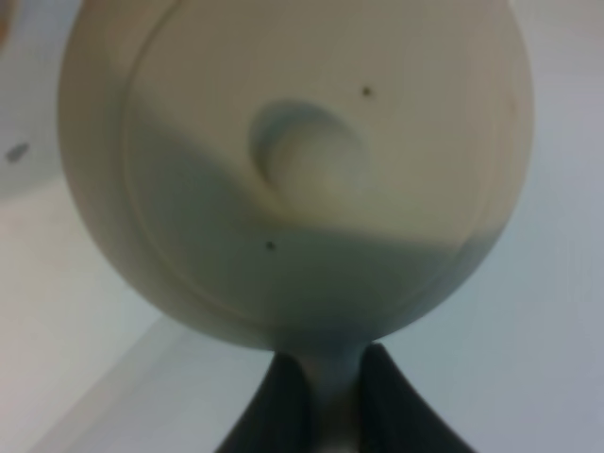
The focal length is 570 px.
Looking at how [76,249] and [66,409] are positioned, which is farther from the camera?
[66,409]

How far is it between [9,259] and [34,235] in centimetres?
1.3

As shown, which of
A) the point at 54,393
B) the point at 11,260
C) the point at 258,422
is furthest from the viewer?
the point at 54,393

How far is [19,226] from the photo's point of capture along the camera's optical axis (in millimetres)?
208

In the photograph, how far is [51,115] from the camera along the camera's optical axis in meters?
0.177

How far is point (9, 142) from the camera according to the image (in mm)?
174

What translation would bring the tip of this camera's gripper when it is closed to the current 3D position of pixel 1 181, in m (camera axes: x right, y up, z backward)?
(-0.098, 0.044, -0.064)

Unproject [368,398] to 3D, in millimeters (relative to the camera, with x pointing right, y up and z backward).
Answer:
(11, -29, -97)

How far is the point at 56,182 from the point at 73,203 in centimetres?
1.6

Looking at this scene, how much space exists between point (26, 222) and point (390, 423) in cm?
17.0

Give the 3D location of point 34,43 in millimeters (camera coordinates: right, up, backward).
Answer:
(-71, 48, -153)

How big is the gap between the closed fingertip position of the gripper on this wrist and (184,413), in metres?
0.343

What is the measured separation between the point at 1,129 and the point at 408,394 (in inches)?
5.49

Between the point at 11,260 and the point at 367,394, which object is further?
the point at 11,260

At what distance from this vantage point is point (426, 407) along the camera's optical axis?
0.297 feet

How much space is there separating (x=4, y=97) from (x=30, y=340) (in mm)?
158

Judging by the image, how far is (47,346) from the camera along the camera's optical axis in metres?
0.298

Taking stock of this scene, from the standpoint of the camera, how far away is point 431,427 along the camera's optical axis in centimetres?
8.4

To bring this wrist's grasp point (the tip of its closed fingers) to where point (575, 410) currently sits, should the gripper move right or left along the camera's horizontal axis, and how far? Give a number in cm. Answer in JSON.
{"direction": "right", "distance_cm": 18.0}

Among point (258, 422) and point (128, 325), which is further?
point (128, 325)

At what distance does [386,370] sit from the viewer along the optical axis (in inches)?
4.03

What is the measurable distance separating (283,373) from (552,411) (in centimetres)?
35.3

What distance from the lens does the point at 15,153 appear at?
0.586 ft

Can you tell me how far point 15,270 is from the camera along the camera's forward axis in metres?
0.227

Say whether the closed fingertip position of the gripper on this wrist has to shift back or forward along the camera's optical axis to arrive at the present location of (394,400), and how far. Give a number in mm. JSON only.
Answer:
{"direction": "back", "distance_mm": 28}

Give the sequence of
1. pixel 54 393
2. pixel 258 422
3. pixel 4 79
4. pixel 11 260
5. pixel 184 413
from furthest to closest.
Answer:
pixel 184 413, pixel 54 393, pixel 11 260, pixel 4 79, pixel 258 422

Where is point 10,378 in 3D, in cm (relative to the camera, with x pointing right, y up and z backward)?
(-15.0, -7.7, -29.6)
